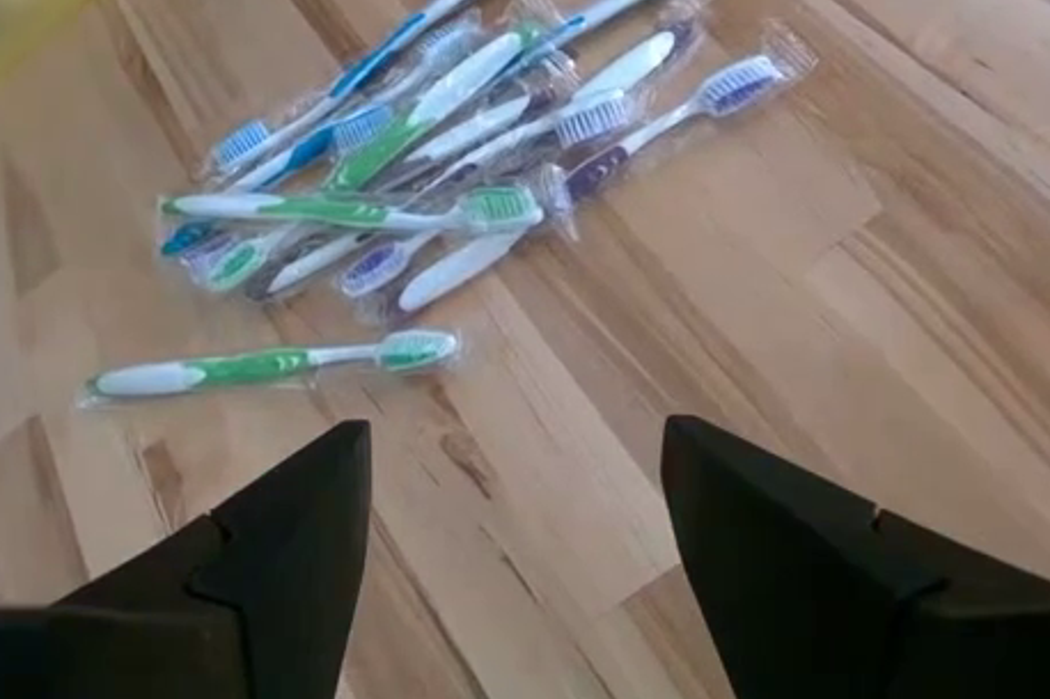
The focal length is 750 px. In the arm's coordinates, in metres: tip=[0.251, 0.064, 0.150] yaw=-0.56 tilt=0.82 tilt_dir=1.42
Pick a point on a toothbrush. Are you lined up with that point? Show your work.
Toothbrush: at (411, 351)
Spot straight below the gripper: (678, 535)
Gap right in the image ≈ -0.094 m
Gap up in the image ≈ 0.073 m
Image right, in the arm's axes = (cos(yaw), sin(yaw)) = (cos(-0.56), sin(-0.56)) = (0.847, -0.531)
Image up, in the arm's axes = (-sin(yaw), cos(yaw)) = (0.531, 0.847)
Move = gap right * image right + gap up * image up = -0.094 * (0.847, -0.531) + 0.073 * (0.531, 0.847) = (-0.041, 0.112) m
New position = tip + move = (0.251, 0.064) + (-0.041, 0.112) = (0.210, 0.176) m
Distance to move = sqrt((-0.041)^2 + 0.112^2) = 0.119 m
Lined up (within 0.02 m)? 0.119 >= 0.02, so no
